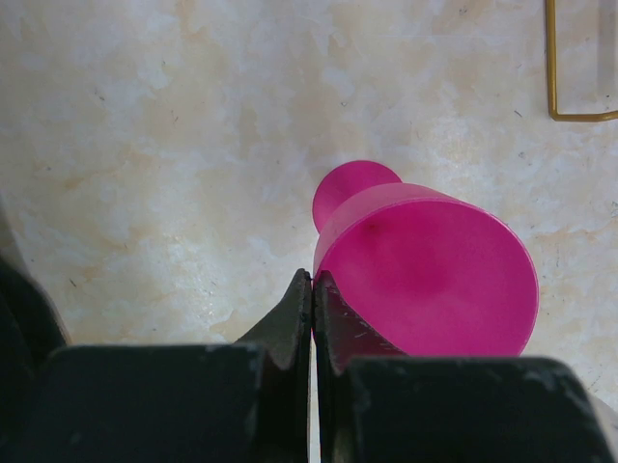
Range to the point at (348, 178)?
0.275 meters.
what is distance of the point at (159, 147) to the camera
0.274 meters.
Which lies at the greater depth: the point at (197, 332) or the point at (191, 72)?
The point at (197, 332).
